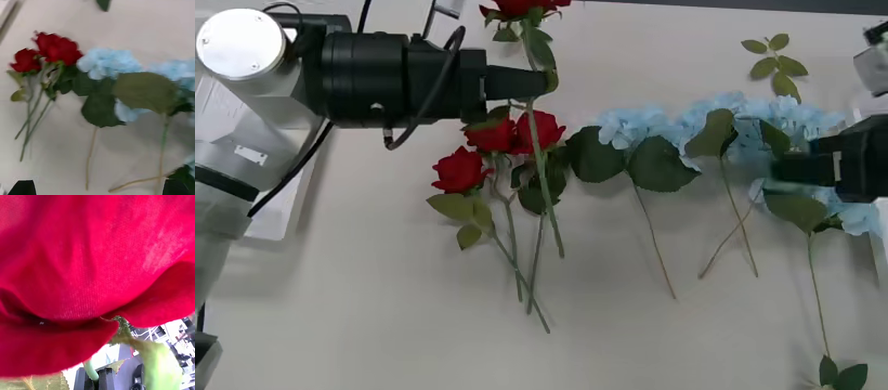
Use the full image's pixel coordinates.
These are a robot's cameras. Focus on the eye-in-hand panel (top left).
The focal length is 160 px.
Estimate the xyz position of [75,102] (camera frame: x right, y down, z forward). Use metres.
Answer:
(-0.056, 0.012, 0.403)

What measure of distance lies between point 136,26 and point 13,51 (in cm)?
42.1

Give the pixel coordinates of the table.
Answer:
(52, 154)

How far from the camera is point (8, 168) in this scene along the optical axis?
0.441 m

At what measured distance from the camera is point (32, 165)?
1.338 feet

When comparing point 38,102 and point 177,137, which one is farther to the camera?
point 38,102

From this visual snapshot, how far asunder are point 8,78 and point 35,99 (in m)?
0.162

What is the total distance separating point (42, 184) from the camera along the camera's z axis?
383 millimetres

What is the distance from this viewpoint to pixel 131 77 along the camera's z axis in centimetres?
19.7

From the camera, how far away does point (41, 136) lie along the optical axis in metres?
0.419

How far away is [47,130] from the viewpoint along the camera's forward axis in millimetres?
416

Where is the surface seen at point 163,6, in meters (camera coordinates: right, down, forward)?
(0.149, -0.204, 0.370)

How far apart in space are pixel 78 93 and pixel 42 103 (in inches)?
5.59

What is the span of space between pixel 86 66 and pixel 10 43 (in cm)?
41.0

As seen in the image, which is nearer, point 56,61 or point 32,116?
point 56,61

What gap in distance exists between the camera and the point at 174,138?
294 millimetres

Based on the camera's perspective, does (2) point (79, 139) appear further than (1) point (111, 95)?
Yes

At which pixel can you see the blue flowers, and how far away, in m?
[109,62], 0.298 m

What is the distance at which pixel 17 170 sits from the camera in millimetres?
425
